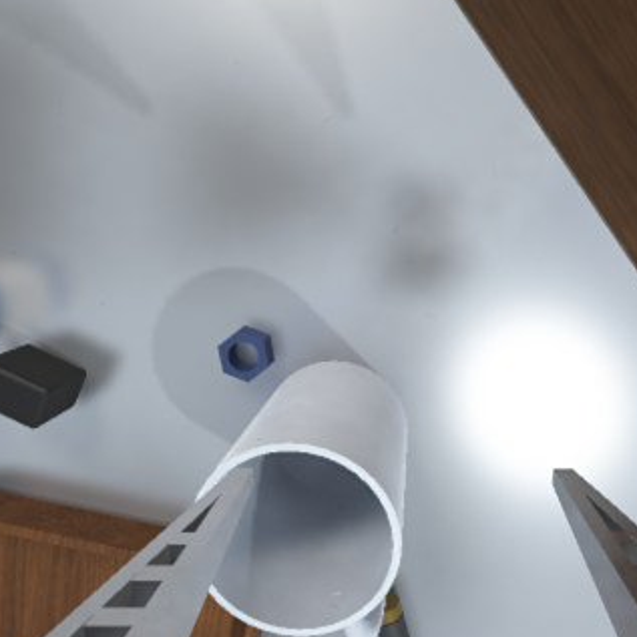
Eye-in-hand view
> sideways move needed to align with the mug at (318, 507)? Tell me briefly.
Maybe 5 cm left.
> Relative to my gripper, is the plug at (23, 382) on the left or the right? Tell me briefly.
Left!
> Figure out the distance from the fingertips to the nut at (236, 362). Tell me briefly.
20 cm.
